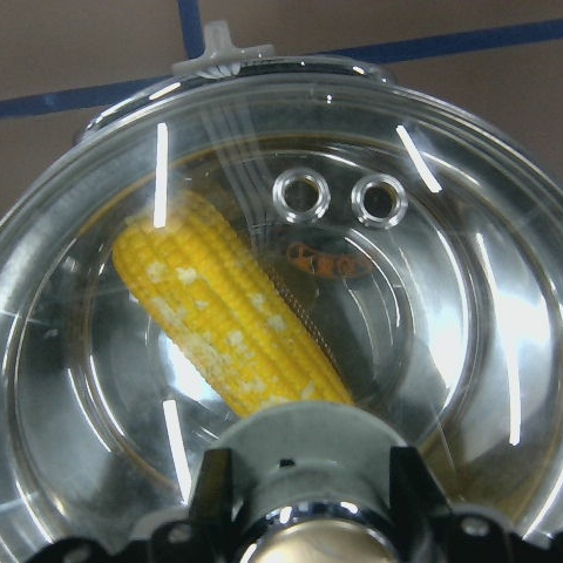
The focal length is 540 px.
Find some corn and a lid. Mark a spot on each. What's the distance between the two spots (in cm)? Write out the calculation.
Corn: at (188, 270), depth ~ 20.6 cm
Lid: at (329, 235), depth ~ 25.7 cm
Offset across the image ~ 6.1 cm
Depth offset = 25.7 - 20.6 = 5.1 cm
Distance = sqrt(offset across the image**2 + depth offset**2) = sqrt(6.1**2 + 5.1**2) = 8.0 cm
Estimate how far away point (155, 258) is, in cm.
20.4
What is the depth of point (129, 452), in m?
0.264
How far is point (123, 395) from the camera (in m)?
0.266
